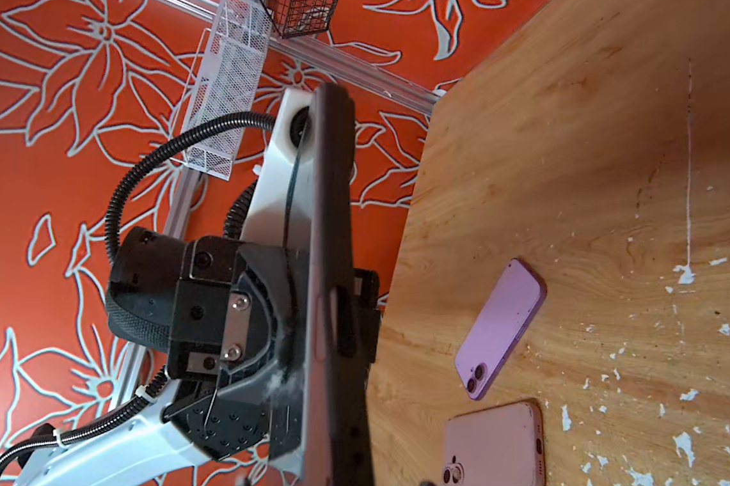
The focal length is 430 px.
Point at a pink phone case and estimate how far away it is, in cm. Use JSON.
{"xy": [516, 297], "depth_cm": 45.7}
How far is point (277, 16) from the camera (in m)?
0.770
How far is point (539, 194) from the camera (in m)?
0.479
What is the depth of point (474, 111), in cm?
69.9
